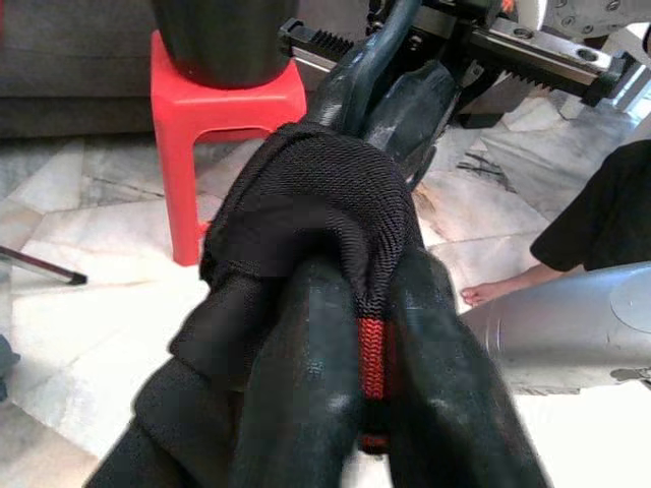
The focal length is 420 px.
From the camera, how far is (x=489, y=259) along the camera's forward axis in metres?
1.075

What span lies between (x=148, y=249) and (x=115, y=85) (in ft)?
1.219

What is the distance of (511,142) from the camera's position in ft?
4.509

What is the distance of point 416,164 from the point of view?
11.8 centimetres

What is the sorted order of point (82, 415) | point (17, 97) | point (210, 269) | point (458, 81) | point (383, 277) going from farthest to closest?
point (17, 97) > point (82, 415) > point (458, 81) > point (210, 269) > point (383, 277)

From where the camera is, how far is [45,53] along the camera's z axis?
817 mm

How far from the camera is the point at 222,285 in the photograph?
0.092m

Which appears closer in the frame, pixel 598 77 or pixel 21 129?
pixel 598 77

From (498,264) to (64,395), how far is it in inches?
39.81

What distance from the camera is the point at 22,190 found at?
94.9 cm

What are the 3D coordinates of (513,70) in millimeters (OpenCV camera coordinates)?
(61, -57, 134)

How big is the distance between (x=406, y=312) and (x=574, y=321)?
0.885ft

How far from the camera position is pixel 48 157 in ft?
3.325

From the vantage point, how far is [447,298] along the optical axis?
71 mm

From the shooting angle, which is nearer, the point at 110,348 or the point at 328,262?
the point at 328,262

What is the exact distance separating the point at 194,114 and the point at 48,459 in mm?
633

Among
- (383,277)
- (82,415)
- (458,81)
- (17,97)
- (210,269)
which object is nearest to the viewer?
(383,277)

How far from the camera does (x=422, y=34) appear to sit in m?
0.137

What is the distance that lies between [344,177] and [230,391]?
5.3 centimetres

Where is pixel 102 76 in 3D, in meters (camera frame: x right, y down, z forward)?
(-0.488, -0.361, 0.880)

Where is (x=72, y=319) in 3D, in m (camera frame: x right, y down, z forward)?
(-0.511, 0.154, 0.816)

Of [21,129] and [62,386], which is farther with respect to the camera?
[21,129]

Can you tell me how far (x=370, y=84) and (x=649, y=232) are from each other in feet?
2.633
